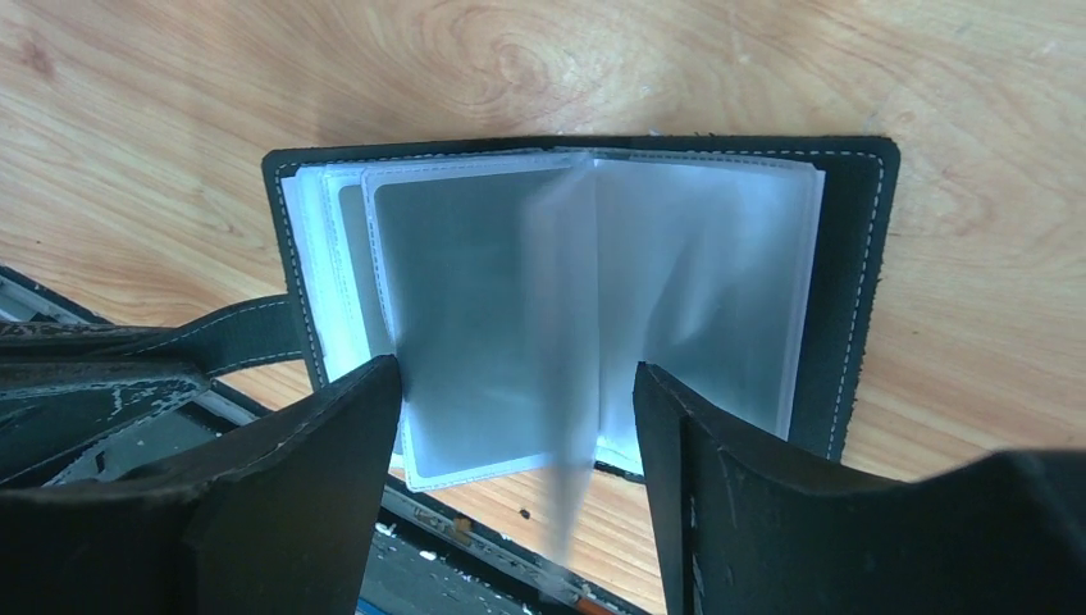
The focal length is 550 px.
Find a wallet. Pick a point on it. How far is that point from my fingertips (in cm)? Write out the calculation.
Where the fingertips would meet: at (515, 371), depth ≈ 14.9 cm
Wallet: at (525, 262), depth ≈ 13.6 cm
Ahead = object depth - fingertip depth = 13.6 - 14.9 = -1.3 cm
Right of the fingertips ≈ 0.3 cm
Down from the fingertips ≈ -2.8 cm
Straight-line distance = √(ahead² + right² + down²) = √((-1.3)² + 0.3² + (-2.8)²) = 3.1 cm
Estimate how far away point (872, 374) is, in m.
0.14
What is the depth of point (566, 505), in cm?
19.4
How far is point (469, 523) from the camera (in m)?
0.23
